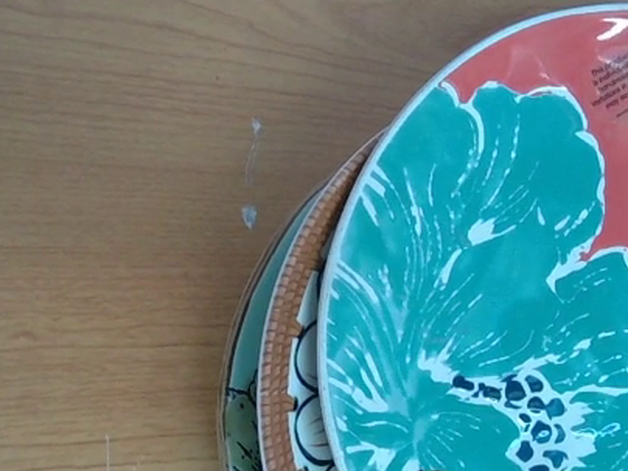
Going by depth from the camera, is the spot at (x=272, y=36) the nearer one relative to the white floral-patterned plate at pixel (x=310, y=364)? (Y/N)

N

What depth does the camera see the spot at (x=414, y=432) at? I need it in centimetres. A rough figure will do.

About 18 centimetres

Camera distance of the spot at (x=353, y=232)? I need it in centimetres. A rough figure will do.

About 18 centimetres

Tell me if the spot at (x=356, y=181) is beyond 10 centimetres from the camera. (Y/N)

Y

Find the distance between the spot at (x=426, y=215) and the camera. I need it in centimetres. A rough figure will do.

About 19 centimetres

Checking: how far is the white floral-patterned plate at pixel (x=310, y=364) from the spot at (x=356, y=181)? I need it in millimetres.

About 55 millimetres

